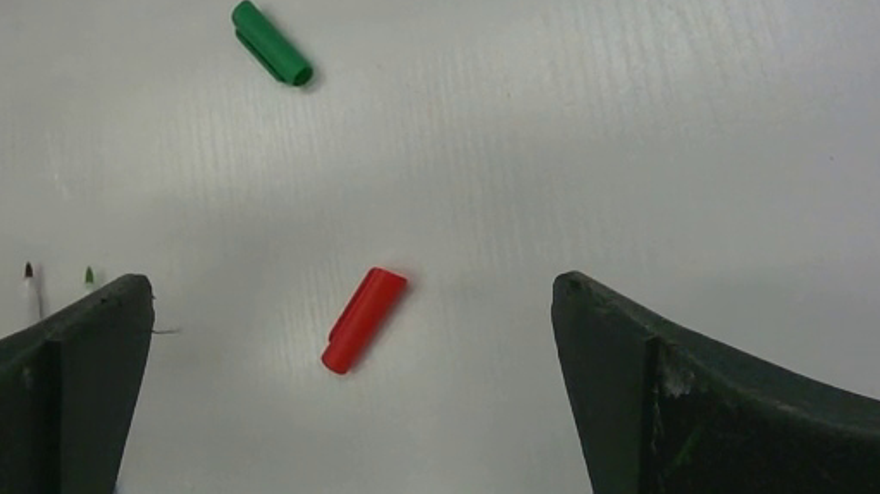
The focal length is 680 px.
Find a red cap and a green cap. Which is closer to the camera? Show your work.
Red cap: pixel (365, 319), depth ≈ 23.6 cm
Green cap: pixel (271, 43), depth ≈ 26.3 cm
Compare the depths: 23.6 < 26.3
Closer: red cap
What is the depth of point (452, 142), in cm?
24.1
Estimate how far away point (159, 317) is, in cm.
27.6
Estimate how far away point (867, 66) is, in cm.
19.9
